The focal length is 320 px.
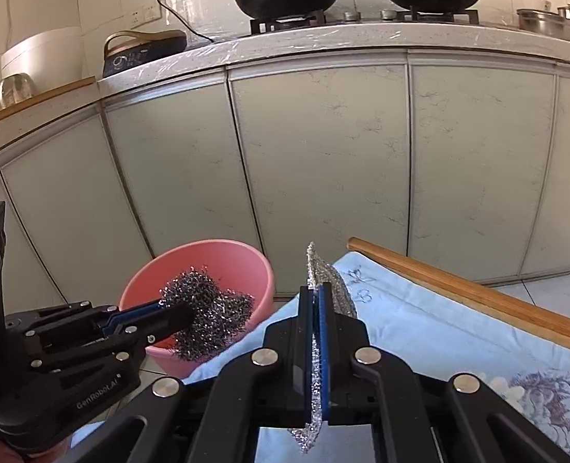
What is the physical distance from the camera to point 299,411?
69 millimetres

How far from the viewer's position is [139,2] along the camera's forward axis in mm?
1014

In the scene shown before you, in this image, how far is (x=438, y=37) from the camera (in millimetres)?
507

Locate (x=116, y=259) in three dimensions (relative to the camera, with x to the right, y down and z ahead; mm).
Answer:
(-477, 84, 806)

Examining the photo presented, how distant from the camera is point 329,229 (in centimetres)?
82.7

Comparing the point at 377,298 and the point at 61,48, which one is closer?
the point at 377,298

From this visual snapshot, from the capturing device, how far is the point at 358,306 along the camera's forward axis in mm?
359

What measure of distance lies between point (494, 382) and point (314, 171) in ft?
1.97

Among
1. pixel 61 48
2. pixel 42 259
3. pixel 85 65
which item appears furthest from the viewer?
pixel 85 65

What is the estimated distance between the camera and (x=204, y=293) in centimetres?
21.0

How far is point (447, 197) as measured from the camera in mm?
719

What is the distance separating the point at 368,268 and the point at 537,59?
0.65 m

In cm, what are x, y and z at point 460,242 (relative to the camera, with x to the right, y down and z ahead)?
(48.5, 3.7, 78.8)

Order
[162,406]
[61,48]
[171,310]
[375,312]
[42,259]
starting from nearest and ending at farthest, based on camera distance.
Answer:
[162,406]
[171,310]
[375,312]
[42,259]
[61,48]

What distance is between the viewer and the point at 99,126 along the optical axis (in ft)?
2.39

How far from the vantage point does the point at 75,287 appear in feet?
2.10

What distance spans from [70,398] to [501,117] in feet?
2.73

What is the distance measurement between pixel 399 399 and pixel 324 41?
654 mm

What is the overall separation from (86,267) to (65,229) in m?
0.12

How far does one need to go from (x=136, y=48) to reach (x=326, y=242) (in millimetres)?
802

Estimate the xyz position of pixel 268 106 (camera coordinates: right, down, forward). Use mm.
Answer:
(-39, -277, 671)

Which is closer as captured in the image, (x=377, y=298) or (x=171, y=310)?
(x=171, y=310)

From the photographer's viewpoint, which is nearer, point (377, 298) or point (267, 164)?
point (377, 298)
